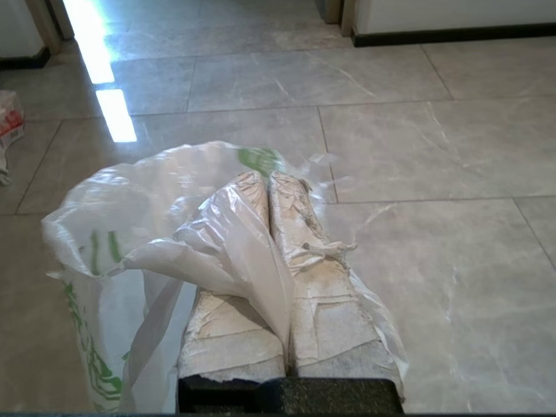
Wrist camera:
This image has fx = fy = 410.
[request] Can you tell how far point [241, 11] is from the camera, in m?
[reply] 1.79
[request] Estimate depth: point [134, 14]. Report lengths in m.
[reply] 1.79
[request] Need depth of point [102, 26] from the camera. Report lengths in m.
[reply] 1.73
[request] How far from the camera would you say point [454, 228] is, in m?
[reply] 0.96
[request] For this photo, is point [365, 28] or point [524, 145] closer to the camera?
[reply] point [524, 145]
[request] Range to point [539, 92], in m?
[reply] 1.33
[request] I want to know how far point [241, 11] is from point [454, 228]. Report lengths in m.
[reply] 1.37
